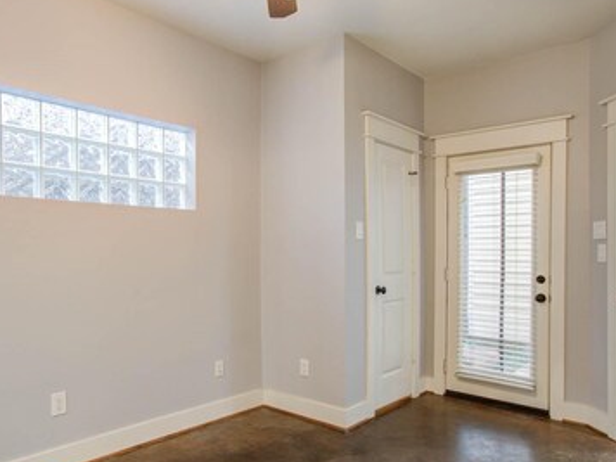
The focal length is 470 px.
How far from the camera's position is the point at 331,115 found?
3.46 m

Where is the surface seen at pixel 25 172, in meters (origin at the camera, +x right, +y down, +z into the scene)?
(-1.58, -0.32, 2.58)

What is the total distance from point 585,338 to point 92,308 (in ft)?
11.2

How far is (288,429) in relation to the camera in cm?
327

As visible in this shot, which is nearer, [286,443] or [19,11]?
[19,11]

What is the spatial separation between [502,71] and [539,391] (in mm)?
2550

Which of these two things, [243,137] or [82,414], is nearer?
[82,414]

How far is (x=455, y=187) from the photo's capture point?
4.15 m

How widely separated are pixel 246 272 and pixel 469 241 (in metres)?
1.92

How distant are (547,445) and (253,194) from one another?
273cm

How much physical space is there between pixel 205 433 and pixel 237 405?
0.43 metres

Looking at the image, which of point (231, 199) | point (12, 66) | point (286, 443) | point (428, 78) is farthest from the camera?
point (428, 78)

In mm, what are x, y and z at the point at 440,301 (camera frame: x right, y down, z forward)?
(1156, 636, 4151)

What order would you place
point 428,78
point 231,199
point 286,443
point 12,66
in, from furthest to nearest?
point 428,78
point 231,199
point 286,443
point 12,66

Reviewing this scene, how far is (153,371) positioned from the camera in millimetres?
3056

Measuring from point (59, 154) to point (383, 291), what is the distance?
2.44m

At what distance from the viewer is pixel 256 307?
380cm

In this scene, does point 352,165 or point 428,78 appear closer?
point 352,165

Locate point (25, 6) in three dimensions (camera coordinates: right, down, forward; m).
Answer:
(-1.54, -1.21, 2.55)

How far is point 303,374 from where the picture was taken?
3.55 metres

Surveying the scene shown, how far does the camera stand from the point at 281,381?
369 centimetres

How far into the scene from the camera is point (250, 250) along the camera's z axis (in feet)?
12.4

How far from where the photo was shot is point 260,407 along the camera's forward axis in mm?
3727
